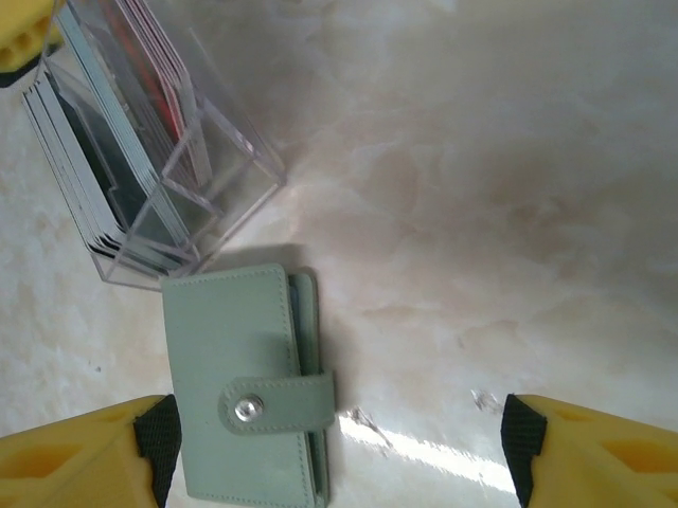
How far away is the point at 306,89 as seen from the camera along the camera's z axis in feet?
0.591

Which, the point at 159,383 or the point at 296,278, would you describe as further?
the point at 159,383

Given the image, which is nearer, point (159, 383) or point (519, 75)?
point (519, 75)

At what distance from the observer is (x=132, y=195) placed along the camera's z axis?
6.71 inches

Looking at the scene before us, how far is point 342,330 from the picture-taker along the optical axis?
0.575 ft

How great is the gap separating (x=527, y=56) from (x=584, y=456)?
0.415 ft

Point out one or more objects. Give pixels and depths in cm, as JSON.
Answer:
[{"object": "wallet", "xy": [238, 386], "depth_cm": 15.3}, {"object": "tray", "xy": [149, 159], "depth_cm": 14.3}]

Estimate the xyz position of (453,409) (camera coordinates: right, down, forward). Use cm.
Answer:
(4.3, 5.6, 15.4)

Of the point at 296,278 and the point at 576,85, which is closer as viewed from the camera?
the point at 576,85

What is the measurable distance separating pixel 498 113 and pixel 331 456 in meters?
0.152

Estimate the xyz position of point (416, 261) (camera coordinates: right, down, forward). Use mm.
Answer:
(30, 1, 159)

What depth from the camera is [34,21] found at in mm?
187

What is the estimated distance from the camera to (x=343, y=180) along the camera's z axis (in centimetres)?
17.3

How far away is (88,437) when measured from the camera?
70mm

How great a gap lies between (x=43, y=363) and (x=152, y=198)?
0.217m

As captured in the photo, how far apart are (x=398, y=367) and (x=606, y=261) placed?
8.1 cm

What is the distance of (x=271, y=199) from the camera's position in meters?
0.191

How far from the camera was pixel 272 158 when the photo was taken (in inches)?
7.47
